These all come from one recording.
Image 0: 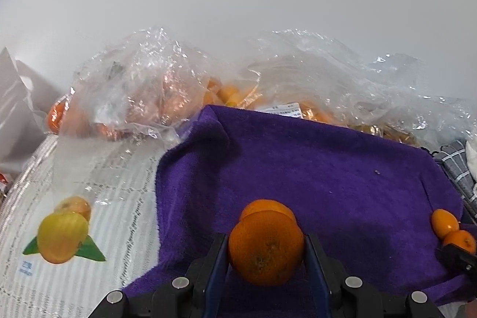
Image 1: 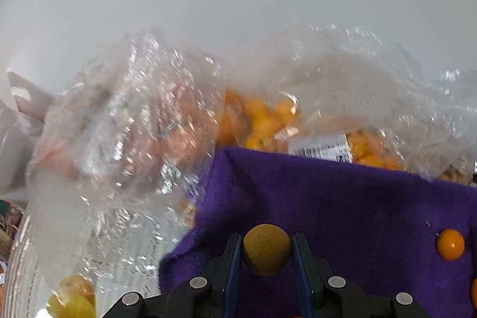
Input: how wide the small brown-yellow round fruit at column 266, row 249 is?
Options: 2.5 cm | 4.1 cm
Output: 2.5 cm
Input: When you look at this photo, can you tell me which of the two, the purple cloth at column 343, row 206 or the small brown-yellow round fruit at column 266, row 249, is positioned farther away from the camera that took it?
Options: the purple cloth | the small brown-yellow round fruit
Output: the purple cloth
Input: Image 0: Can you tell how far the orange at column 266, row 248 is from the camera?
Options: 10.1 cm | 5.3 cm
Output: 10.1 cm
